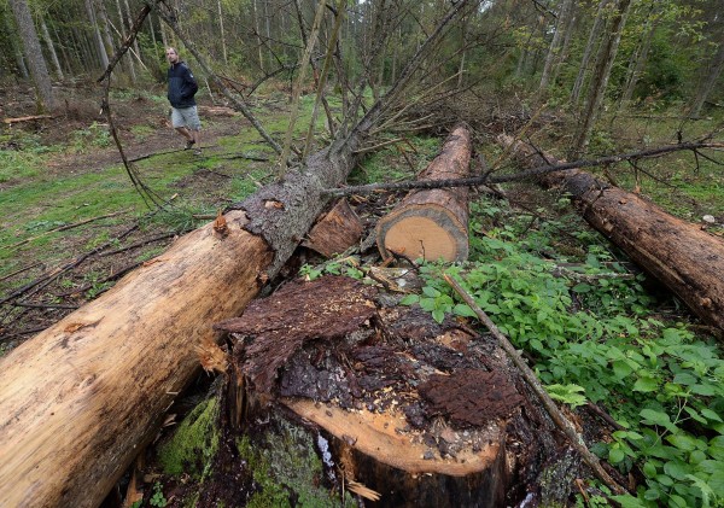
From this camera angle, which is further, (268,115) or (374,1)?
(268,115)

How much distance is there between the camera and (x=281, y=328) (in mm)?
1575

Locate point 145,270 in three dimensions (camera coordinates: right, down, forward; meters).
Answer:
(-1.23, 0.10, 2.08)

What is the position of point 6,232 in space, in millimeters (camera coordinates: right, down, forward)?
(-4164, -255, 4289)

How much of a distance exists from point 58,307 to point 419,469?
3.01 m

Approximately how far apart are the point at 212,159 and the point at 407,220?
5413mm

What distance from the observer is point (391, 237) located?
311 centimetres

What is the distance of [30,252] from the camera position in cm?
385

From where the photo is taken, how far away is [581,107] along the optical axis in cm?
918

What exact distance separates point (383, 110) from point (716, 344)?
4452 mm

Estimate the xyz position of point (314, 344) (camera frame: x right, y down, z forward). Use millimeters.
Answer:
(-194, 369, 1491)

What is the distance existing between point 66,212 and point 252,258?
3.86m

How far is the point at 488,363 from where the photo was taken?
165cm

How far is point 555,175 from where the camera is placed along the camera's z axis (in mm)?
5602

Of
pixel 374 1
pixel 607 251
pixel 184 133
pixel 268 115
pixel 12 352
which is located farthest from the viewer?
pixel 268 115

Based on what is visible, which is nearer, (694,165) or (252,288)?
(252,288)

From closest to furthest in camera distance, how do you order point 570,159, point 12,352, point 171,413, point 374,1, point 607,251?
point 12,352 < point 171,413 < point 607,251 < point 374,1 < point 570,159

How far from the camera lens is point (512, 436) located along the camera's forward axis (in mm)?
1370

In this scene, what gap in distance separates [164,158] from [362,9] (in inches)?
184

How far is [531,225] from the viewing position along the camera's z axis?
13.2 feet

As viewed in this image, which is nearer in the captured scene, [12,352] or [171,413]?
[12,352]

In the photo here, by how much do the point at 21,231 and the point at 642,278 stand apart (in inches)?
260

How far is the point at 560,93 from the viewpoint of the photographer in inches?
556
